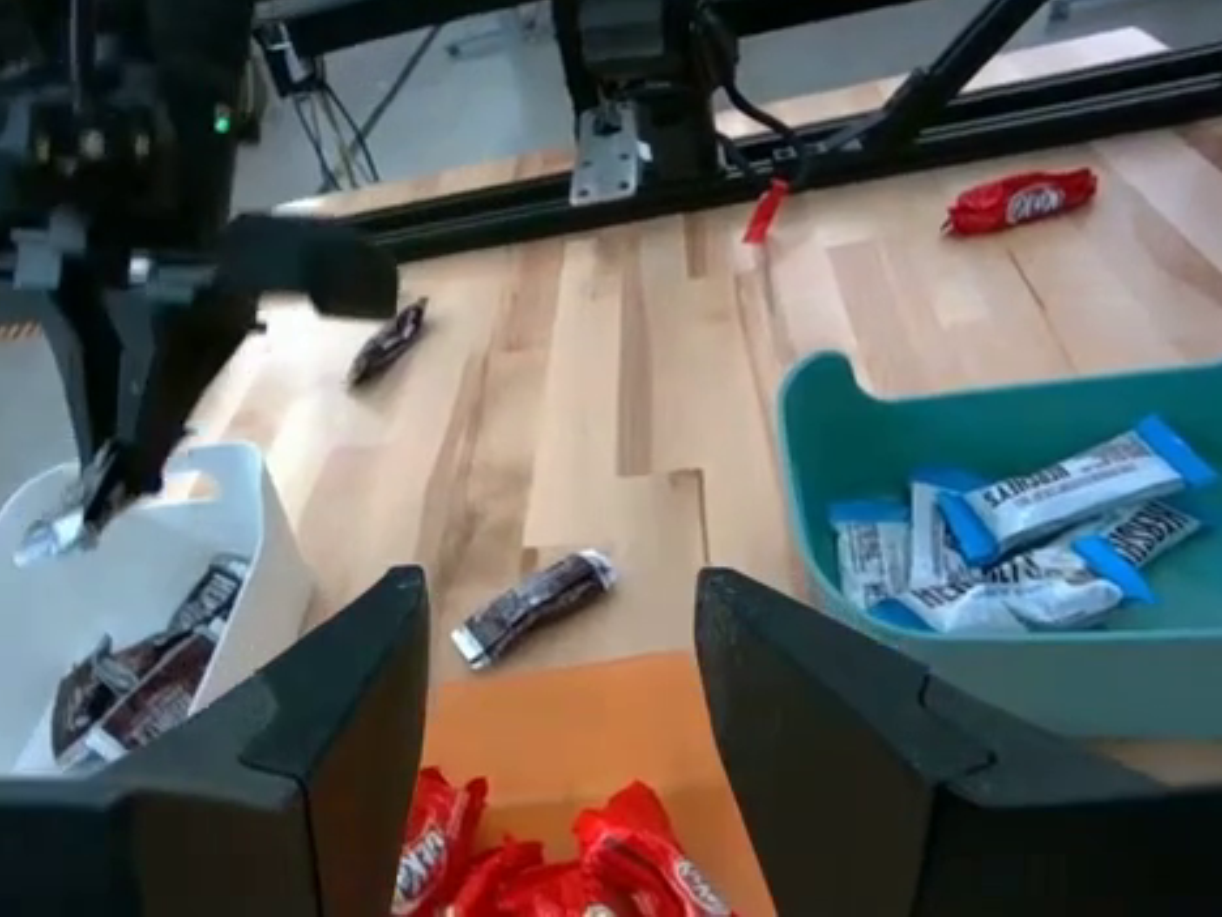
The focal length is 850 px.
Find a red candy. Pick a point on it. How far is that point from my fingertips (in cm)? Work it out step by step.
Where the fingertips would meet: pixel (566, 602), depth ≈ 11.0 cm
Red candy: pixel (1030, 197), depth ≈ 49.6 cm
Ahead = object depth - fingertip depth = 49.6 - 11.0 = 38.6 cm
Right of the fingertips ≈ 31.1 cm
Down from the fingertips ≈ -17.1 cm
Total distance = √(ahead² + right² + down²) = √(38.6² + 31.1² + (-17.1)²) = 52.4 cm
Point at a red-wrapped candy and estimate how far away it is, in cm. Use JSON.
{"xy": [627, 842], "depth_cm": 26.5}
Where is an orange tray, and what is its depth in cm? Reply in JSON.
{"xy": [565, 732], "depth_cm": 28.6}
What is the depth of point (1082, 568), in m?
0.292
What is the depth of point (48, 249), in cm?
28.9
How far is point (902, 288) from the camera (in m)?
0.485
